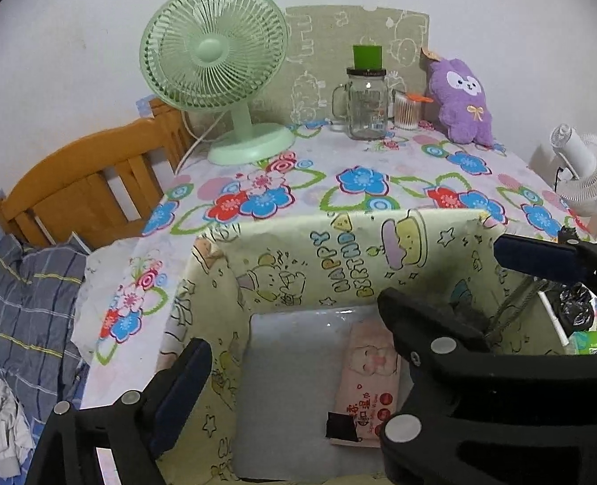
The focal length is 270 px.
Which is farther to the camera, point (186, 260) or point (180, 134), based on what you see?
point (180, 134)

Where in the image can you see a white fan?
(590, 175)

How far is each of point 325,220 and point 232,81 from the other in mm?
302

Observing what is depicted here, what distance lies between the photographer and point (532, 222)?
0.282 meters

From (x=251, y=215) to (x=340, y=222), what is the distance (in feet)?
0.671

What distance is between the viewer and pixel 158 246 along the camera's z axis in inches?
12.87

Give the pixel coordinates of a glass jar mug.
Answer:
[366, 104]

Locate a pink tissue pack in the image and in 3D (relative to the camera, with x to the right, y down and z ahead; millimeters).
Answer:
(366, 379), at (46, 92, 163)

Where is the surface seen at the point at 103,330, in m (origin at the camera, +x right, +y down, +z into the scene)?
(-0.218, 0.092, 0.235)

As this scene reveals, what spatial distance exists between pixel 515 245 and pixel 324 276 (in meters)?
0.124

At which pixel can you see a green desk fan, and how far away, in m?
(217, 73), 0.320 m

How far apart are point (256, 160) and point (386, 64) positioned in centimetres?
37.9

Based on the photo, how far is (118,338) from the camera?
0.227 m

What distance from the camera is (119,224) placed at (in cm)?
71.4

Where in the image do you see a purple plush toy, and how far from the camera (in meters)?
(461,99), 0.437 meters

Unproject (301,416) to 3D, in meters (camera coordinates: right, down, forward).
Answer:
(0.001, 0.116, 0.156)

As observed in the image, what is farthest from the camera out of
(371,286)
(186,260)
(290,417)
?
(186,260)

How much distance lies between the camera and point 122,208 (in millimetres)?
699

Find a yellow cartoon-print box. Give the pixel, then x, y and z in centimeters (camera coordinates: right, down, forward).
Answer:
(306,259), at (0.5, 1.1, 17.7)

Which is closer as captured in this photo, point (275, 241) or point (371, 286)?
point (275, 241)

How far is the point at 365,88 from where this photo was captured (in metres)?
0.423

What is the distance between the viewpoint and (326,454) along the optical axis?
0.134m

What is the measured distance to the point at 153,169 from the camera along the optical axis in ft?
2.081
